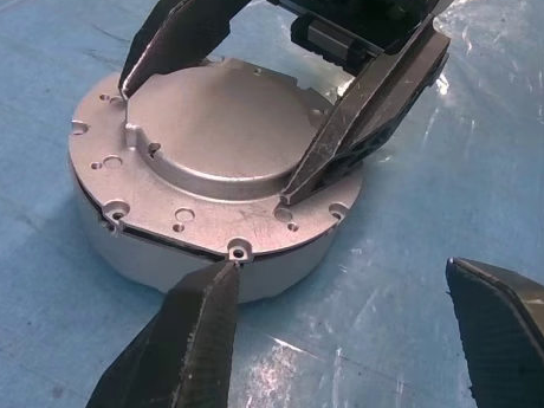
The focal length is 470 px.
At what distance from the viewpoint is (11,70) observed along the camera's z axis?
8.42 inches

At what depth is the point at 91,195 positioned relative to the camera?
13.0cm

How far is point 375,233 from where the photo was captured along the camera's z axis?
0.621 ft

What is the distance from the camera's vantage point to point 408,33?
0.484ft

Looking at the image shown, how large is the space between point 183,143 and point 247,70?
0.045 metres

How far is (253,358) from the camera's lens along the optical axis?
146 millimetres

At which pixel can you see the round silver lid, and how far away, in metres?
[222, 140], 0.143 metres

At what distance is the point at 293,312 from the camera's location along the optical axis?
0.159 metres

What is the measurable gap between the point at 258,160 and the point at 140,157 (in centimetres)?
3.6

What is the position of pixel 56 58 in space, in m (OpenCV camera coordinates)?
(-0.101, -0.068, 0.225)

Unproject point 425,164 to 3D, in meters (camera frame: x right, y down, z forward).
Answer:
(0.075, -0.019, 0.224)

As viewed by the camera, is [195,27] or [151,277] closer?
[151,277]

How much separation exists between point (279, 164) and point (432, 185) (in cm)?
10.5

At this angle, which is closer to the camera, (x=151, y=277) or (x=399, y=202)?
(x=151, y=277)

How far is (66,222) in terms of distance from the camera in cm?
16.6

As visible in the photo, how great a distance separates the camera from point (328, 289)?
0.550 ft

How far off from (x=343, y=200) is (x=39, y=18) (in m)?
0.195
